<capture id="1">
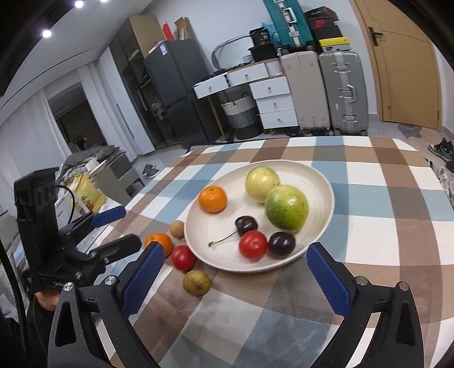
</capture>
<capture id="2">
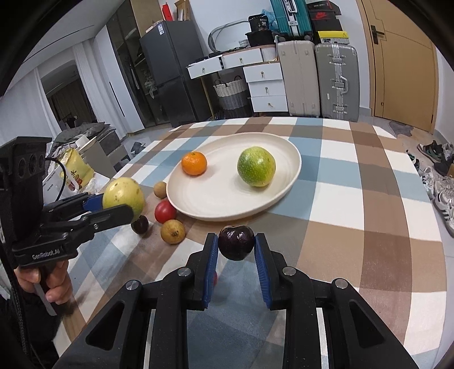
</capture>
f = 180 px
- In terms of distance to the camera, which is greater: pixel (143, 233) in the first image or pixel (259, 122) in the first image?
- Pixel (259, 122) in the first image
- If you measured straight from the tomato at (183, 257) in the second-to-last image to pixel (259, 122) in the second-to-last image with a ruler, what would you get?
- About 196.2 cm
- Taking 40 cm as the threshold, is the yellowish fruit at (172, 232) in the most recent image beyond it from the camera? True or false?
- False
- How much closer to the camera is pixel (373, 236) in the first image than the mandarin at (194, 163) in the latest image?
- 13.3 cm
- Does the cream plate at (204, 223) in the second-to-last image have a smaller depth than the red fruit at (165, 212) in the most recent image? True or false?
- False
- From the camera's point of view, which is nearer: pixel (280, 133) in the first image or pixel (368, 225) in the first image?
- Pixel (368, 225) in the first image
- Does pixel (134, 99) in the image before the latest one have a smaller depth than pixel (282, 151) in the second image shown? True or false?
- False
